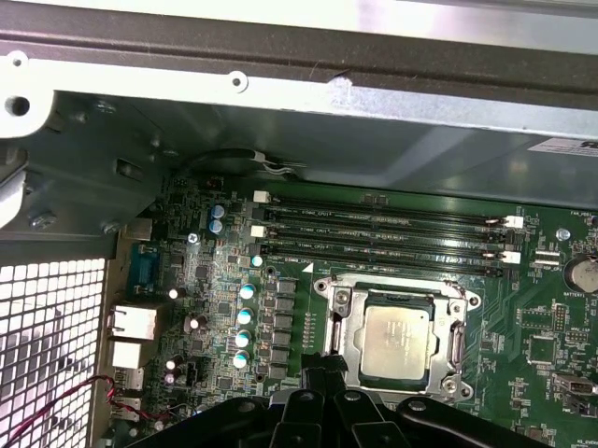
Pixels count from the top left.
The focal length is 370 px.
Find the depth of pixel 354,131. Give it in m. It's 0.137 m away.
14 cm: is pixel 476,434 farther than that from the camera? no
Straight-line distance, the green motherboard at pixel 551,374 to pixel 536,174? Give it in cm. My estimate is 14.0 cm.
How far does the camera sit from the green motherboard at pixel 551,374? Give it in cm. The green motherboard at pixel 551,374 sits about 22.5 cm away.
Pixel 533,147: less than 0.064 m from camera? no
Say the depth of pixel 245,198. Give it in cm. It's about 23.0 cm away.
